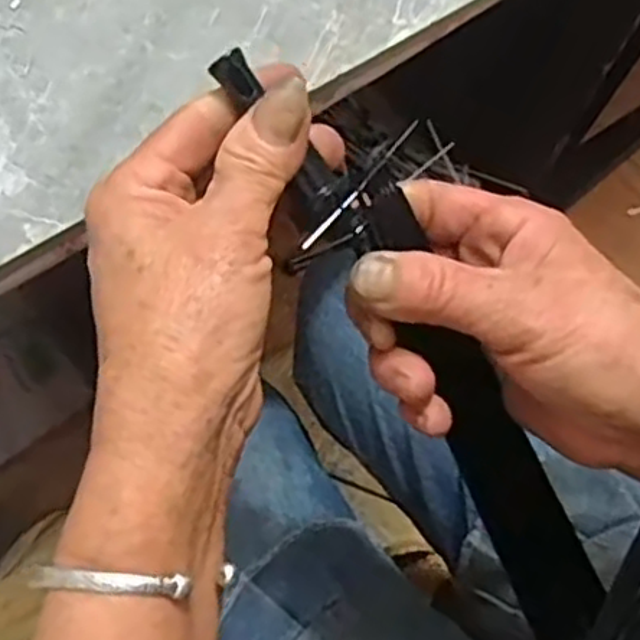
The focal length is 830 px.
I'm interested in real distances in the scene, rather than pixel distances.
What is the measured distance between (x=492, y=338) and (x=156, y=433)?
11.3cm

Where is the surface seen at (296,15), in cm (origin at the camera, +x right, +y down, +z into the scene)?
(-1.1, -14.2, 38.0)

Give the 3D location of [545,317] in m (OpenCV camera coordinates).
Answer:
(0.070, -0.001, 0.269)

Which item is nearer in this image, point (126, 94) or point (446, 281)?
point (446, 281)

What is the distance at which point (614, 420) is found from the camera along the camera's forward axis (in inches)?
10.85

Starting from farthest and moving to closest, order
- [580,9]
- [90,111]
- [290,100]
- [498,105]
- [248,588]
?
[498,105] → [580,9] → [248,588] → [90,111] → [290,100]

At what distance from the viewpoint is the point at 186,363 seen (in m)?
0.233

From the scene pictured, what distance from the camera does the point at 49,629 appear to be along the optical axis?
0.733 feet

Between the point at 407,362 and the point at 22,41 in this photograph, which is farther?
the point at 22,41

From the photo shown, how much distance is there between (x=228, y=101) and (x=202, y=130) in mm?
14

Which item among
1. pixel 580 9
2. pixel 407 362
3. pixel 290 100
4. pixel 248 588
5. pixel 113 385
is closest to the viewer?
pixel 113 385

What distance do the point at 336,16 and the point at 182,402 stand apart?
224 millimetres

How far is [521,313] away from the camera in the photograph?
0.887 ft

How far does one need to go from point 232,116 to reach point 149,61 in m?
0.106

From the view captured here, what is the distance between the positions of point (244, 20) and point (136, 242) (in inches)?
6.89

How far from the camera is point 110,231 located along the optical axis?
253mm

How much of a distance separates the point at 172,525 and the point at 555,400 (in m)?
0.129

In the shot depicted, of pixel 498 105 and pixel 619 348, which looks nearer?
pixel 619 348

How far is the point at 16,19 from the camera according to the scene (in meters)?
0.370

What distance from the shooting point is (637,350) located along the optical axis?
0.882 ft

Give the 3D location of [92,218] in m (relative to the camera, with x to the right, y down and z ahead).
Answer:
(-0.072, -0.032, 0.259)

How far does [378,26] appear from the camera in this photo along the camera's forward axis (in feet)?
1.246

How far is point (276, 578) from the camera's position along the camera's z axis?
18.32 inches
